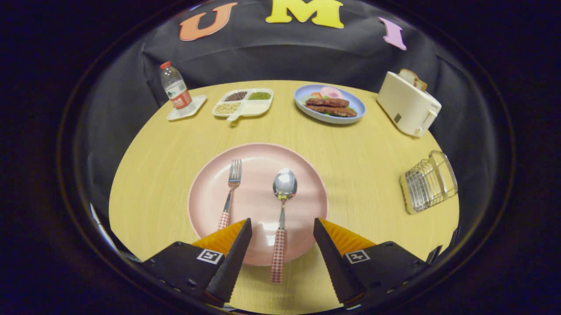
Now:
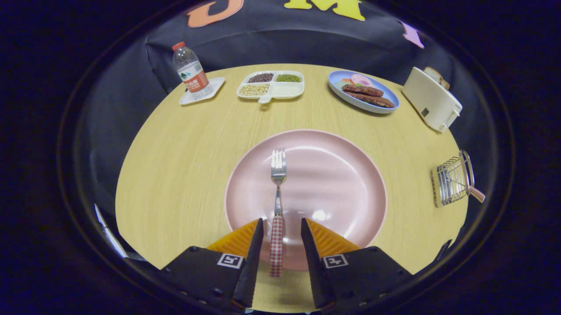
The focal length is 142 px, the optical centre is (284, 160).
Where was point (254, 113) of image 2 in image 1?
[224, 129]
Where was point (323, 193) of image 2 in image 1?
[270, 197]
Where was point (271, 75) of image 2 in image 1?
[245, 93]
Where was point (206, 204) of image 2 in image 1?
[180, 203]
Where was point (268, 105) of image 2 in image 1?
[237, 122]
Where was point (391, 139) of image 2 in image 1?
[351, 148]
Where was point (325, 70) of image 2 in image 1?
[296, 85]
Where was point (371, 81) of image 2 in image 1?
[341, 92]
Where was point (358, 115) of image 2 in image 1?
[318, 127]
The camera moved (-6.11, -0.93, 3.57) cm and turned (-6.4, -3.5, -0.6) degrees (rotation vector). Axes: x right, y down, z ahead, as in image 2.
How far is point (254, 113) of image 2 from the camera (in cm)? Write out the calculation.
In image 1: (224, 129)
Lens distortion: too large to triangulate
Estimated depth ≈ 26.3 cm
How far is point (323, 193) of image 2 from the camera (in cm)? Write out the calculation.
In image 1: (270, 197)
Lens distortion: too large to triangulate
Estimated depth ≈ 17.8 cm
